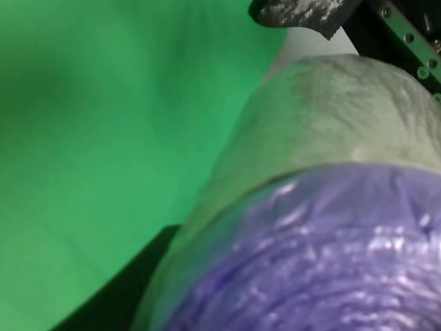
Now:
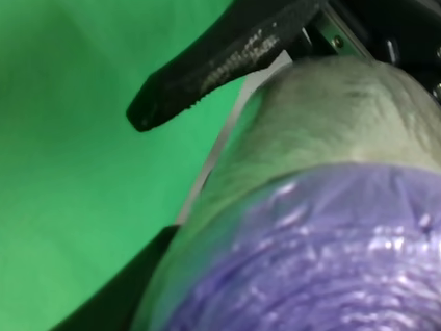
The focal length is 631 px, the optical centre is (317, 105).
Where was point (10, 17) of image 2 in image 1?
[36, 22]
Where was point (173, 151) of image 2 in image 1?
[181, 160]
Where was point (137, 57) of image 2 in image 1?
[152, 68]
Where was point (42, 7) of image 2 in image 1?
[65, 15]
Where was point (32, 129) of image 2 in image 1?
[50, 131]
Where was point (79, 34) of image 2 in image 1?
[99, 43]
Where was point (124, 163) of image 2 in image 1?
[134, 170]
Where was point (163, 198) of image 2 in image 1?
[170, 206]
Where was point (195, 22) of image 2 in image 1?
[207, 37]
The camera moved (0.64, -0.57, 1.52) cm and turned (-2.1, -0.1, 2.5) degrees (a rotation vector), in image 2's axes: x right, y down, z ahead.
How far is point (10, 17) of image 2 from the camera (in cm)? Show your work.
In image 1: (36, 22)
Lens distortion: too large to triangulate
Estimated depth ≈ 39.7 cm
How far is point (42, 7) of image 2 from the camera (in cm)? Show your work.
In image 1: (65, 15)
Lens distortion: small
With the camera's turn undone = (65, 15) rotated by (2.1, 0.1, -2.5) degrees = (61, 2)
Disparity in x = 61 − 42 = 19 px
Pixels from centre = 61 − 317 = -256 px
Depth = (focal length × move right − pixels from centre × move ahead) ÷ disparity = (631 × 0.64 − (-256) × 1.52) ÷ 19 = (403.84 − (-389.12)) ÷ 19 = 792.96 ÷ 19 = 41.7 cm
